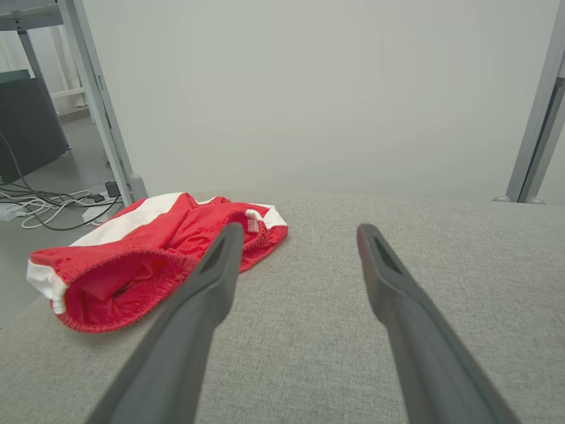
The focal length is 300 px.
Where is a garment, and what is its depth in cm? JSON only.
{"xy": [106, 277], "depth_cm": 22.7}
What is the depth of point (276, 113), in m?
0.694
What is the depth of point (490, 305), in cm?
22.9
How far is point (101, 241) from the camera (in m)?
0.275
